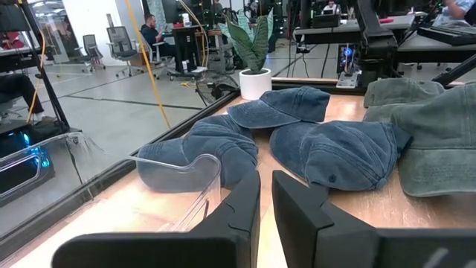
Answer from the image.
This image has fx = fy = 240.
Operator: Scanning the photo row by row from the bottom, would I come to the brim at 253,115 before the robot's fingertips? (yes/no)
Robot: No.
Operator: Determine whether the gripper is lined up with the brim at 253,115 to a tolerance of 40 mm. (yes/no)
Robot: No.
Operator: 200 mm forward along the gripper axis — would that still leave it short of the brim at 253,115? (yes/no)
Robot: Yes.
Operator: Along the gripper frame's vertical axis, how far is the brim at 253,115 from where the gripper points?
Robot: 64 mm down.
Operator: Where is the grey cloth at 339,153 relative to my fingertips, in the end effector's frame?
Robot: 116 mm right, 69 mm down, 184 mm forward.
